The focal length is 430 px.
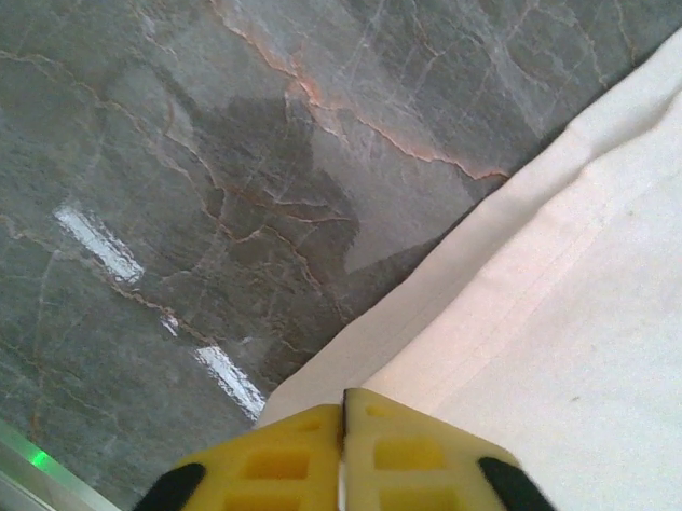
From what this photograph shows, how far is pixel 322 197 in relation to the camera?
0.117 meters

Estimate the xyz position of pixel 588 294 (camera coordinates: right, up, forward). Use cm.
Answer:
(8.2, -1.3, 14.1)

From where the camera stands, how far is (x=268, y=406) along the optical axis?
0.129 m

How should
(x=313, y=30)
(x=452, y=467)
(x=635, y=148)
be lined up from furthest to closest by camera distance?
(x=635, y=148), (x=313, y=30), (x=452, y=467)

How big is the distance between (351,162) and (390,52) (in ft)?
0.099

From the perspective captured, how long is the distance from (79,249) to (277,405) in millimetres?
71

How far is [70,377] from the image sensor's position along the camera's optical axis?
0.116m

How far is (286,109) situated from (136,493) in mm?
123

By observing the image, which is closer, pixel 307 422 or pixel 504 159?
pixel 307 422

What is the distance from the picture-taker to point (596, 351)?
14.7cm

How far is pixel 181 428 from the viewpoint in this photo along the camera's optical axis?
126 millimetres

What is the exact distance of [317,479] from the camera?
6.0 cm

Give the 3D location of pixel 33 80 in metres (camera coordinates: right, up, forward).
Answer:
(-0.072, 0.041, 0.098)

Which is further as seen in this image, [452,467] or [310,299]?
[310,299]

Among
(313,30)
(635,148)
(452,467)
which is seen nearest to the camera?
(452,467)

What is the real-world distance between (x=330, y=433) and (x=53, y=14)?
0.109 m

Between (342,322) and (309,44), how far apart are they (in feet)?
0.252

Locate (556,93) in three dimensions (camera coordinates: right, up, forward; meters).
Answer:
(0.062, 0.047, 0.122)

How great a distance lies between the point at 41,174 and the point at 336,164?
7.4 cm

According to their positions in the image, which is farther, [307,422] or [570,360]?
[570,360]

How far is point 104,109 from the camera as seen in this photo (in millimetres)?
102

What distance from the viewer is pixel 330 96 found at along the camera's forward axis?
0.111 metres

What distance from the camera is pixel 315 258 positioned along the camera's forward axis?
0.121 m
